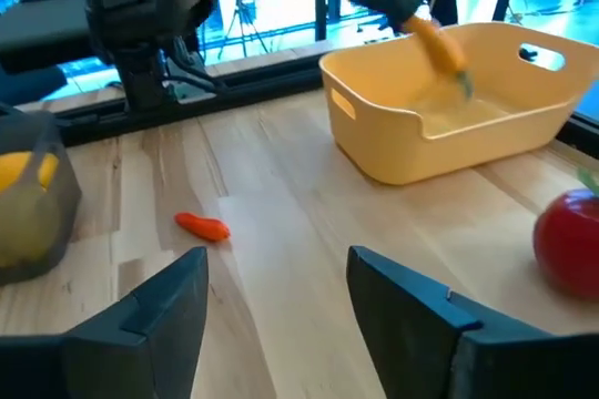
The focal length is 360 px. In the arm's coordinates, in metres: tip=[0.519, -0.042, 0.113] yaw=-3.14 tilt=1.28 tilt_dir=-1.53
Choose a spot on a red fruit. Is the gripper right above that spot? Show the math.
Red fruit: pixel (566, 234)
Going straight down, the gripper lands: below the picture
Offset right in the picture: about 0.153 m
Offset up in the picture: about 0.067 m
Picture right, in the arm's axes = (cos(yaw), sin(yaw)) = (cos(-3.14), sin(-3.14)) = (-1.000, -0.002)
Picture up, in the arm's axes = (-sin(yaw), cos(yaw)) = (0.002, -1.000)
Move = offset right * picture right + offset up * picture up = 0.153 * (-1.000, -0.002) + 0.067 * (0.002, -1.000) = (-0.153, -0.067) m
Target = tip + move = (0.519, -0.042) + (-0.153, -0.067) = (0.366, -0.109) m
Distance to move = sqrt((-0.153)^2 + (-0.067)^2) = 0.167 m
Lined up (within 0.02 m)? 0.167 >= 0.02, so no
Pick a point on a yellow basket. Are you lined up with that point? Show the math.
Yellow basket: pixel (405, 145)
Going straight down, the gripper lands: below the picture
Offset right in the picture: about 0.099 m
Offset up in the picture: about 0.165 m
Picture right, in the arm's axes = (cos(yaw), sin(yaw)) = (cos(-3.14), sin(-3.14)) = (-1.000, -0.002)
Picture up, in the arm's axes = (-sin(yaw), cos(yaw)) = (0.002, -1.000)
Move = offset right * picture right + offset up * picture up = 0.099 * (-1.000, -0.002) + 0.165 * (0.002, -1.000) = (-0.099, -0.165) m
Target = tip + move = (0.519, -0.042) + (-0.099, -0.165) = (0.420, -0.207) m
Distance to move = sqrt((-0.099)^2 + (-0.165)^2) = 0.192 m
Lined up (within 0.02 m)? 0.192 >= 0.02, so no
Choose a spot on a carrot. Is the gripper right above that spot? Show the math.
Carrot: pixel (211, 228)
Going straight down, the gripper lands: below the picture
Offset right in the picture: about -0.055 m
Offset up in the picture: about 0.135 m
Picture right, in the arm's axes = (cos(yaw), sin(yaw)) = (cos(-3.14), sin(-3.14)) = (-1.000, -0.002)
Picture up, in the arm's axes = (-sin(yaw), cos(yaw)) = (0.002, -1.000)
Move = offset right * picture right + offset up * picture up = -0.055 * (-1.000, -0.002) + 0.135 * (0.002, -1.000) = (0.055, -0.135) m
Target = tip + move = (0.519, -0.042) + (0.055, -0.135) = (0.574, -0.177) m
Distance to move = sqrt(0.055^2 + (-0.135)^2) = 0.146 m
Lined up (within 0.02 m)? 0.146 >= 0.02, so no
